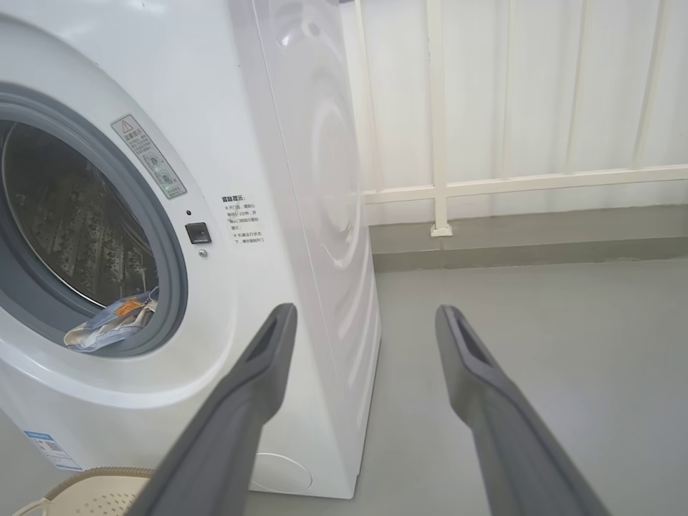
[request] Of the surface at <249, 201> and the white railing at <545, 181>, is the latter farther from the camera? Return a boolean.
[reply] true
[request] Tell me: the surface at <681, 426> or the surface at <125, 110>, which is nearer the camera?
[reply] the surface at <125, 110>
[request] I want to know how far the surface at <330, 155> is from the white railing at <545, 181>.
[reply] 94.1 centimetres
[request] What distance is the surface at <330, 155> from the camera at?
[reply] 51.1 centimetres
